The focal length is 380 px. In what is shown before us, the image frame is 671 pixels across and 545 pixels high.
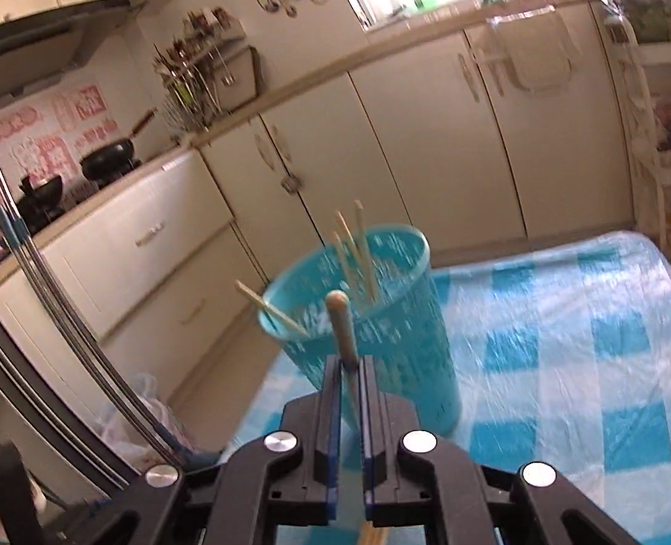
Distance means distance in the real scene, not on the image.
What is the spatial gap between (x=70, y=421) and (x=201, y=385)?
3.201ft

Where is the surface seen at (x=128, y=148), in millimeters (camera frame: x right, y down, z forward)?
(-877, -521, 1380)

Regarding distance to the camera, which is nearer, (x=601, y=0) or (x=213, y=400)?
(x=601, y=0)

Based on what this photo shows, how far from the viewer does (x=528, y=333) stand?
1.123 ft

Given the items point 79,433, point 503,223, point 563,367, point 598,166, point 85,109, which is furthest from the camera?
point 85,109

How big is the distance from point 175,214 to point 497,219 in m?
1.11

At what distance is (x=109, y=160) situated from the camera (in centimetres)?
131.5

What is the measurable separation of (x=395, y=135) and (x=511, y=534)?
114.4 centimetres

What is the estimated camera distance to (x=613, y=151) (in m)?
0.81

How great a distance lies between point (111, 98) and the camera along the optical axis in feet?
5.24

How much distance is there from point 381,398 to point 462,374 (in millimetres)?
274

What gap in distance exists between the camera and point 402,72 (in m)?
0.97

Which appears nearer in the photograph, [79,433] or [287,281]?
[287,281]

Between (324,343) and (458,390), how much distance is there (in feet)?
0.50

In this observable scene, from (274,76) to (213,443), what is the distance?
5.209 feet

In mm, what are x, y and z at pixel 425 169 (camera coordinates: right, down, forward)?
(273, -316, 1118)

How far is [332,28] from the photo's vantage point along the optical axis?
56.35 inches

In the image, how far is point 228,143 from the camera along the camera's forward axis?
1.34 metres

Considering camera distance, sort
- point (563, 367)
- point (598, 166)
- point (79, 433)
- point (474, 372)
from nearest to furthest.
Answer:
point (563, 367) < point (474, 372) < point (79, 433) < point (598, 166)

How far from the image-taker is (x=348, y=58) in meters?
1.00

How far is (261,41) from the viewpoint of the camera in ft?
5.14

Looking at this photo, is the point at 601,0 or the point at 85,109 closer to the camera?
the point at 601,0

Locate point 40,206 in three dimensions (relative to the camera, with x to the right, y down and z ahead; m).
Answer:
(-1.040, -0.230, 1.026)
